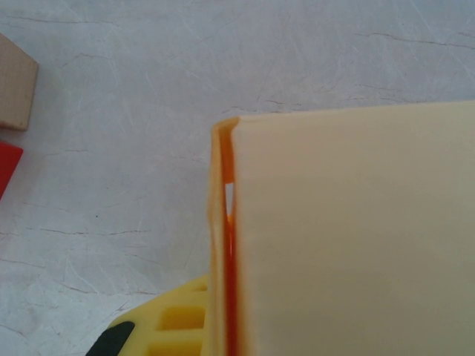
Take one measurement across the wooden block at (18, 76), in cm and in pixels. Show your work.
True span ≈ 3.1 cm
Endpoints: (18, 47), (18, 129)
Apparent span = 129 − 47 = 82 px
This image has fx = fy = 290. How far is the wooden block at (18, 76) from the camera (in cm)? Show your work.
Depth = focal length × true span ÷ apparent span = 290 × 3.1 ÷ 82 = 11.0 cm
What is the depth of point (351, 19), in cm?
13.9
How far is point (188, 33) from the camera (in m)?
0.130
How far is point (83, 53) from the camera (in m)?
0.124
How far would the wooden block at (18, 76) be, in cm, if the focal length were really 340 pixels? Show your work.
Depth = focal length × true span ÷ apparent span = 340 × 3.1 ÷ 82 = 12.9 cm
